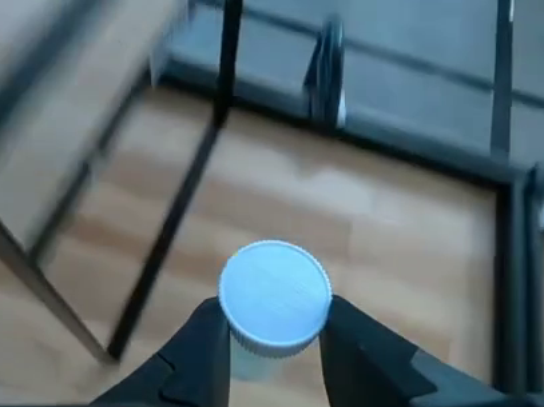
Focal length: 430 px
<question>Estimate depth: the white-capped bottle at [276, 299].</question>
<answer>9.6 centimeters</answer>
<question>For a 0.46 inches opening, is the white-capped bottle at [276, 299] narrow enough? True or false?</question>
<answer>false</answer>
